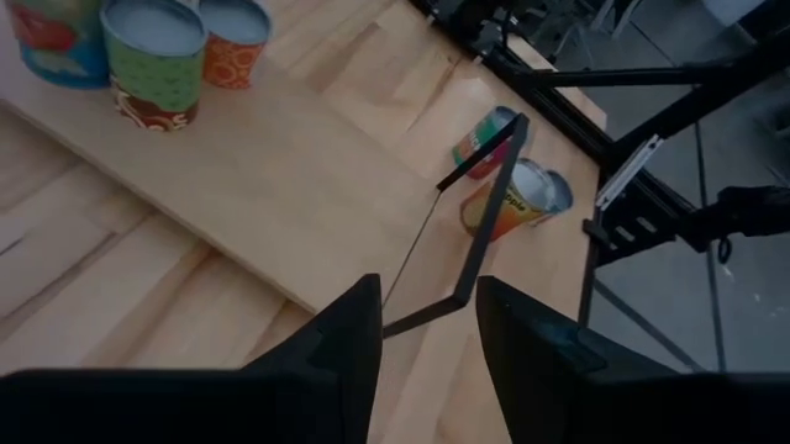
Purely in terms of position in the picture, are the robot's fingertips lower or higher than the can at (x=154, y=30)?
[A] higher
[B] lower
B
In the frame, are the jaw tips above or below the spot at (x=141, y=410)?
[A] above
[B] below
A
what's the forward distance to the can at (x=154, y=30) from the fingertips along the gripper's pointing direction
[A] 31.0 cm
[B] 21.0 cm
B
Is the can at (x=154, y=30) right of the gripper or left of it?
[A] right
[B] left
B
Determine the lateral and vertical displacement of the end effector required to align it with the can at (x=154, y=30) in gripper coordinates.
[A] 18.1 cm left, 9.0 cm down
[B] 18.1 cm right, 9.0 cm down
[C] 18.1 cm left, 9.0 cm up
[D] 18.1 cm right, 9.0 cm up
C
